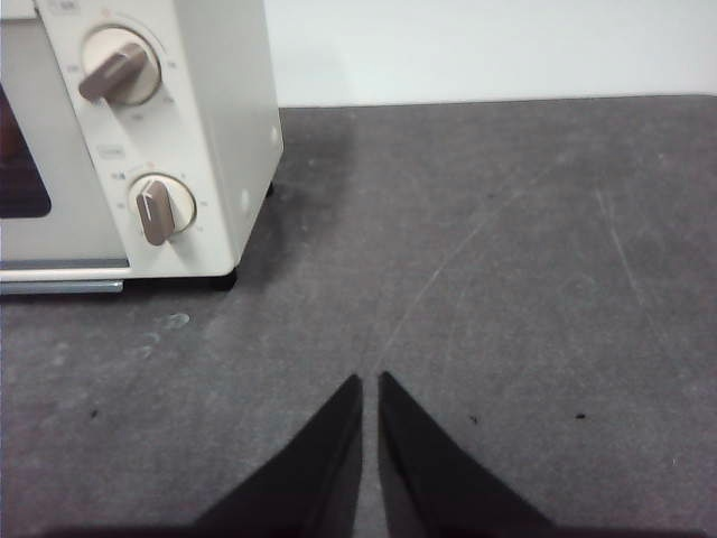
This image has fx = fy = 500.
The image puts the oven near (214, 124) at a depth of 27.8cm.
The surface at (527, 239) lies at roughly 39.1cm from the camera.
Measured from the camera, the surface at (252, 516) is 6.8cm away.
